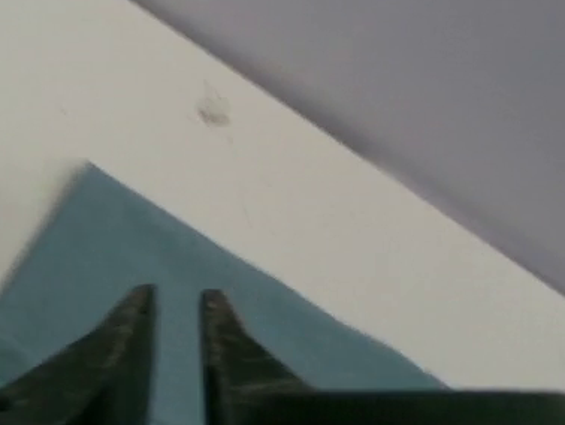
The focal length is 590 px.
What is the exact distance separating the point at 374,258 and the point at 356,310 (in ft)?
0.172

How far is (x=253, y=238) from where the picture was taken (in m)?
0.445

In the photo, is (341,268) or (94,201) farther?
(341,268)

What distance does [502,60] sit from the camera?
0.437m

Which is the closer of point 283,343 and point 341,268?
point 283,343

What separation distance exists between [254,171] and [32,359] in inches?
8.86

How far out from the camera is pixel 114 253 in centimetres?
38.3

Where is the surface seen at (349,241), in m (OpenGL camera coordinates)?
(0.053, -0.024, -0.491)

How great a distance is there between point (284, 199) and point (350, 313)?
0.335ft

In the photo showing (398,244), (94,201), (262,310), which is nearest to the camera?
(94,201)

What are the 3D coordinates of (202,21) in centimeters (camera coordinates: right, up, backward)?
(-6.7, 15.8, -48.9)

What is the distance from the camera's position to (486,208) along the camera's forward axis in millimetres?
556

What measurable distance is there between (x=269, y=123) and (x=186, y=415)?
251 mm

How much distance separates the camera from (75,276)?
363 mm

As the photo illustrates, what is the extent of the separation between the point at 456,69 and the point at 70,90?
0.931ft

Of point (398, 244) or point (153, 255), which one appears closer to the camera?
point (153, 255)

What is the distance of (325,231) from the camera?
1.582ft

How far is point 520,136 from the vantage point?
484 millimetres

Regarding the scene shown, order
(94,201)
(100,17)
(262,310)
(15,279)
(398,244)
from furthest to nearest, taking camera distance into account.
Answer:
(398,244) → (100,17) → (262,310) → (94,201) → (15,279)

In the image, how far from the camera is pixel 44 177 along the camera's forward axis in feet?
1.246

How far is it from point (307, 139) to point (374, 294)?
0.141 metres

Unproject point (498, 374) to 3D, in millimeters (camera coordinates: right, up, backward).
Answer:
(179, -136, -512)

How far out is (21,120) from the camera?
1.276 ft
